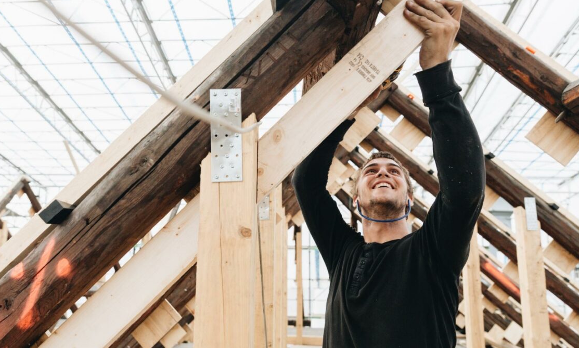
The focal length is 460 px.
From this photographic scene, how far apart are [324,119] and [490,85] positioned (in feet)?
39.1

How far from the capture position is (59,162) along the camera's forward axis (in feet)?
64.9

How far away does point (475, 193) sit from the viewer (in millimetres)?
1553

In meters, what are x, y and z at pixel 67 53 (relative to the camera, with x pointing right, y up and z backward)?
(-5.85, 3.16, -11.95)

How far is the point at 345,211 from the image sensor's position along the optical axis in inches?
857

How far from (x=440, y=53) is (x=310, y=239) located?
60.6 ft

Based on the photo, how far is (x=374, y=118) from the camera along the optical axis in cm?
462

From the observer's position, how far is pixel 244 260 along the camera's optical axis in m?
1.40

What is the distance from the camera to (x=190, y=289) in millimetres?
4773

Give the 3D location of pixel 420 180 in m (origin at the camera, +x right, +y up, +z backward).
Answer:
(1.64, -0.08, -5.73)

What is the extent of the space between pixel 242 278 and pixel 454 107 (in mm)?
905

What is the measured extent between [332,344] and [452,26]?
1216 millimetres

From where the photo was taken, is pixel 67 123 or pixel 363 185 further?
pixel 67 123

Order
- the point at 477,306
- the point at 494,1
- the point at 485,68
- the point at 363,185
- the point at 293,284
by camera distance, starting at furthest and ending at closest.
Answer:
the point at 293,284 > the point at 485,68 > the point at 494,1 > the point at 477,306 > the point at 363,185

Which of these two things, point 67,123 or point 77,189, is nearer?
point 77,189

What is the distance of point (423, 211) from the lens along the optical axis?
6999 mm

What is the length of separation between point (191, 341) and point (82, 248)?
338 inches

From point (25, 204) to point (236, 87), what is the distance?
2480 cm

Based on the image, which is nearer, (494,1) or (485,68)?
(494,1)

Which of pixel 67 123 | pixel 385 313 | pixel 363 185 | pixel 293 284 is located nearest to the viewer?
pixel 385 313

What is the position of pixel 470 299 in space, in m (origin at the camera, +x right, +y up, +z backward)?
(1.70, -1.18, -4.32)

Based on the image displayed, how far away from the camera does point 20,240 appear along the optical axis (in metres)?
1.74

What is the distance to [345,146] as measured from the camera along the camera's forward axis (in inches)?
200
